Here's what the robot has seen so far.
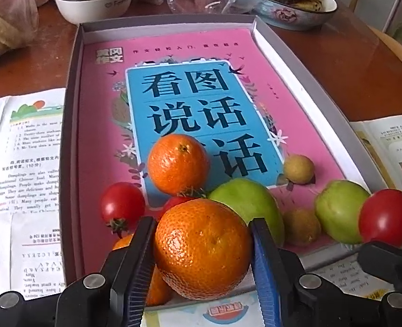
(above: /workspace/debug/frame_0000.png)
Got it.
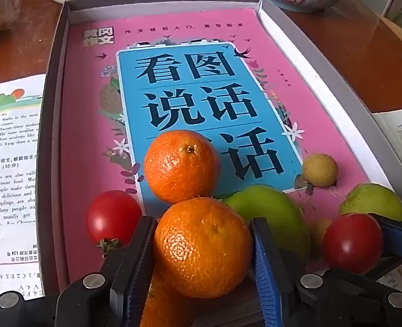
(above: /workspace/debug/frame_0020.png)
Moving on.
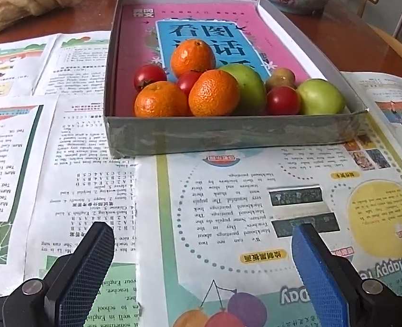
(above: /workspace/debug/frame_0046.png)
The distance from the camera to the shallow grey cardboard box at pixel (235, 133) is 8.7 in.
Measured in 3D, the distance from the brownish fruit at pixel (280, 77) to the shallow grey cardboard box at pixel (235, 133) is 3.8 in.
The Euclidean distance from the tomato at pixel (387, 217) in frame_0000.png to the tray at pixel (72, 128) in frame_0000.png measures 8.8 in.
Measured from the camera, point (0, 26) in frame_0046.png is 13.5 in away.
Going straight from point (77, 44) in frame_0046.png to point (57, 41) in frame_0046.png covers 1.4 in.
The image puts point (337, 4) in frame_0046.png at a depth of 24.4 in.
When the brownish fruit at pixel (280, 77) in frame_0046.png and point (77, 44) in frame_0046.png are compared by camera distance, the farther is point (77, 44) in frame_0046.png.
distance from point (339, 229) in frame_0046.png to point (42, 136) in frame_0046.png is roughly 9.8 in
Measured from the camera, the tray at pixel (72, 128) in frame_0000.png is 8.7 in away.
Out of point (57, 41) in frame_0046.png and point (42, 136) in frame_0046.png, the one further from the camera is point (57, 41) in frame_0046.png.
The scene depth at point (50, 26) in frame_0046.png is 14.2 in.
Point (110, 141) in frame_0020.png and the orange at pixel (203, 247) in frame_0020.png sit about 4.7 in from each other.
